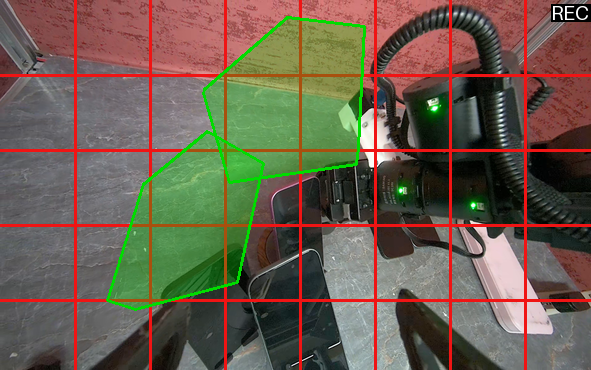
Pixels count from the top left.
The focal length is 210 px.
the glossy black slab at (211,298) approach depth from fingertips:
6.4 cm
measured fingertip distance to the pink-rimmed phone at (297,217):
16.2 cm
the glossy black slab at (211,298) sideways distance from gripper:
left: 7.2 cm
